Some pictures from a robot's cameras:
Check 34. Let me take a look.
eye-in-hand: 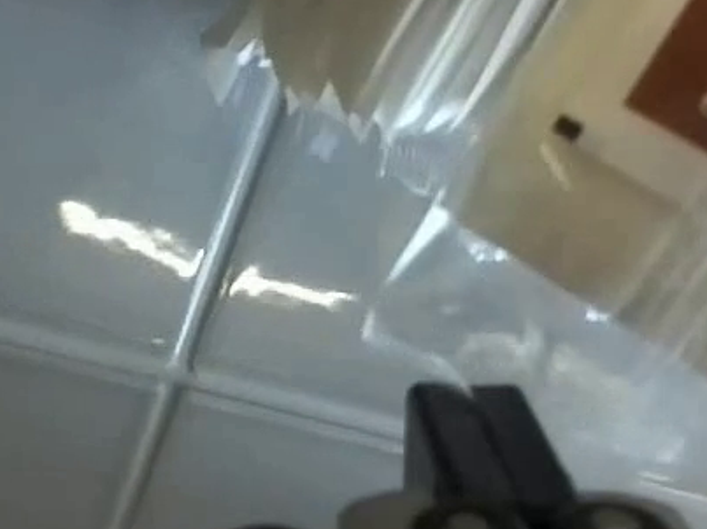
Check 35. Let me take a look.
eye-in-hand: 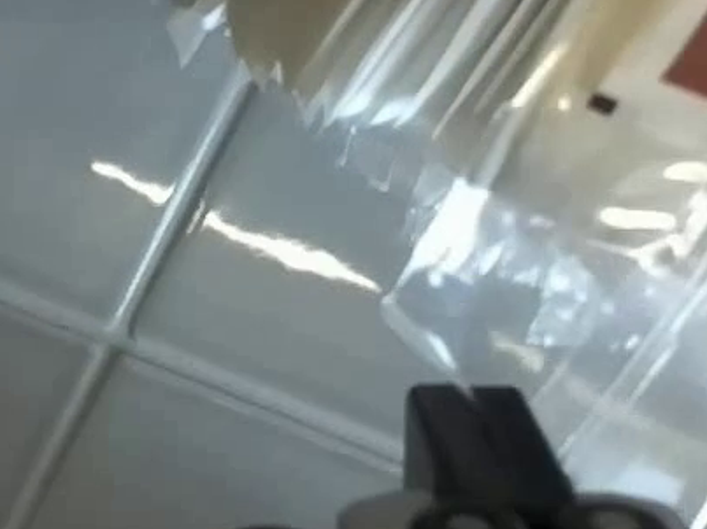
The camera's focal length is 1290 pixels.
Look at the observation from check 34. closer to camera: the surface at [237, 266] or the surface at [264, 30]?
The surface at [264, 30].
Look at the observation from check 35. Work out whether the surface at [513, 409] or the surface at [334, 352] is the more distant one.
The surface at [334, 352].
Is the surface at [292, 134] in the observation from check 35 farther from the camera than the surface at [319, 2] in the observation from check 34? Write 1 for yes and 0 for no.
1
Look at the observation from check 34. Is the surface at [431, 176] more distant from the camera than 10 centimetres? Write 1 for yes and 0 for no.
1
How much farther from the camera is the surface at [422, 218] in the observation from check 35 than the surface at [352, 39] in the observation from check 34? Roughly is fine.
10 centimetres.
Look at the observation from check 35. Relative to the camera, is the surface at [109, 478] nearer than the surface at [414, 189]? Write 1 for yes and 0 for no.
0
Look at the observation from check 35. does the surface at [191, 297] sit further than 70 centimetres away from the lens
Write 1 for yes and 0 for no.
0
